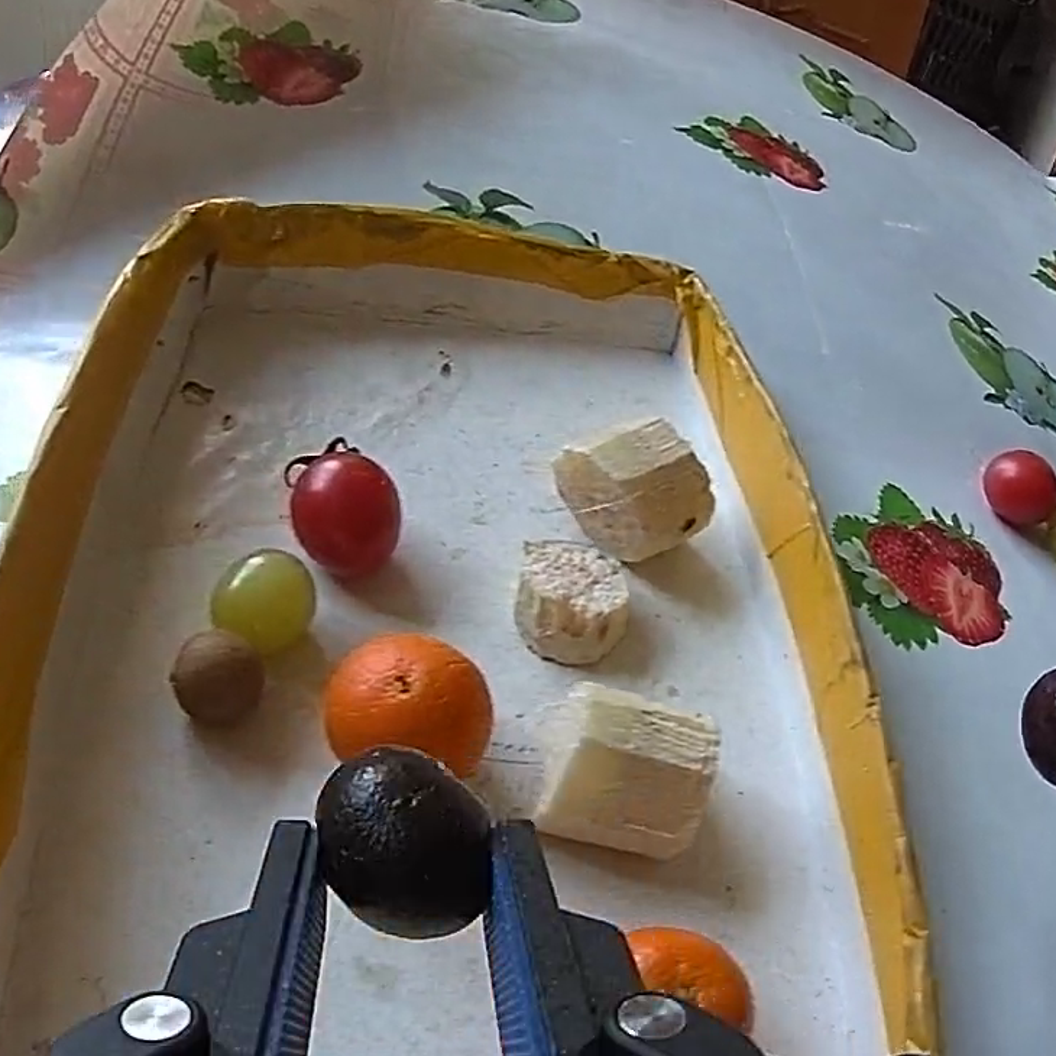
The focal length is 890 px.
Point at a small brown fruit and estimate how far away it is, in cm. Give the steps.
Pixel: (214, 679)
Edge pixels: (198, 722), (237, 635)
Apparent size = √((237 − 198)² + (722 − 635)²) = 95 px
Physical size ≈ 2.0 cm
Distance = focal length × physical size / apparent size = 890 × 2.0 / 95 = 18.7 cm
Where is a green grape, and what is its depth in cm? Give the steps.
Pixel: (264, 601)
Edge pixels: (226, 573), (310, 624)
Apparent size = √((310 − 226)² + (624 − 573)²) = 98 px
Physical size ≈ 2.2 cm
Distance = focal length × physical size / apparent size = 890 × 2.2 / 98 = 20.0 cm
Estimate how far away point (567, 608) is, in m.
0.207
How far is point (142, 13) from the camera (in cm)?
30.7
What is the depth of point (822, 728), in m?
0.190
